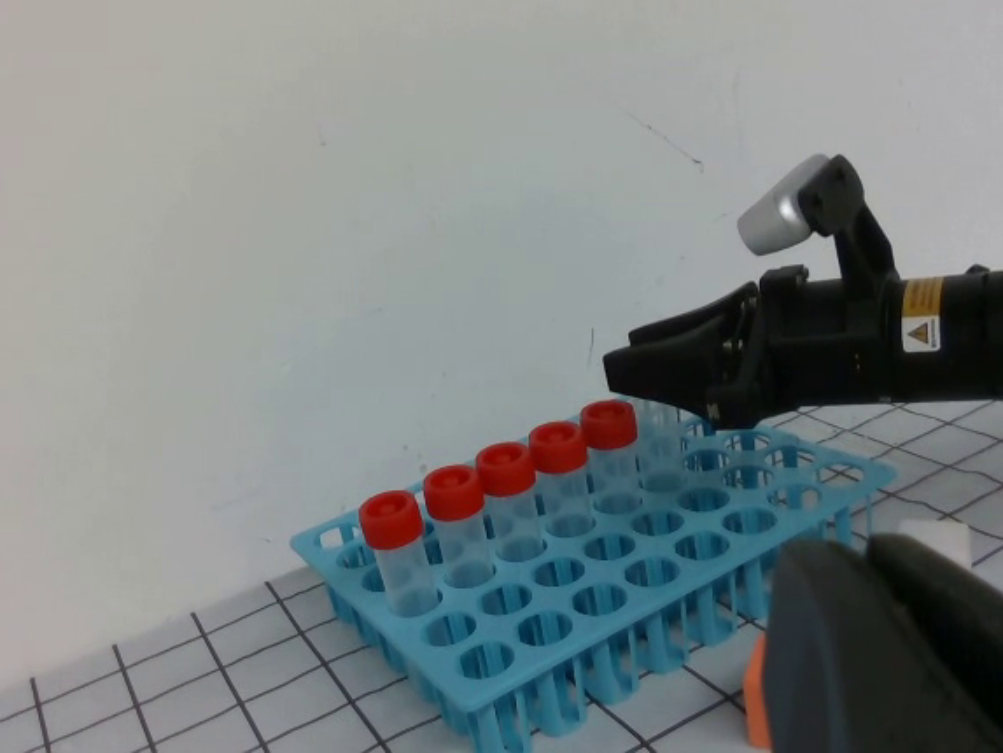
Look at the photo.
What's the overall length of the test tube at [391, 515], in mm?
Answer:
64
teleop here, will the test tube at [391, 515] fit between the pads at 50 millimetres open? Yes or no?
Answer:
yes
